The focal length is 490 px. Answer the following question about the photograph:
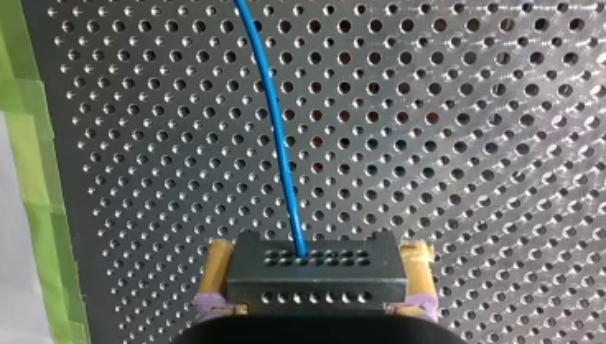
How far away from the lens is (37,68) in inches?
15.06

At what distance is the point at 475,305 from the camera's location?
386mm

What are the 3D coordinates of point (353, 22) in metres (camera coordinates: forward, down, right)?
(0.324, -0.097, 0.033)

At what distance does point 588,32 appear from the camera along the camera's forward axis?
0.30 meters

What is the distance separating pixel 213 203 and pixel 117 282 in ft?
0.43

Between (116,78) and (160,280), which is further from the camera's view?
(160,280)

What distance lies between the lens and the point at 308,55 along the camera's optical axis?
33.8 cm

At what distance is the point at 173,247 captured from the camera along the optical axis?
0.42m

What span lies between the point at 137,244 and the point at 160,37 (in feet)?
0.59

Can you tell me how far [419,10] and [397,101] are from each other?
0.06m

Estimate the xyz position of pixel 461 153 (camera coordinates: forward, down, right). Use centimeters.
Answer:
(34.2, -1.3, 11.0)

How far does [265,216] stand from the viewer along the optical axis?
393 mm

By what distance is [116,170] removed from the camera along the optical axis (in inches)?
15.88

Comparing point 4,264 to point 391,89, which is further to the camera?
point 4,264

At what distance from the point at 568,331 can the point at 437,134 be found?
19.2 cm

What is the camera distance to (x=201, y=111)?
369 millimetres

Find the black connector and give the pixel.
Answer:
(315,282)
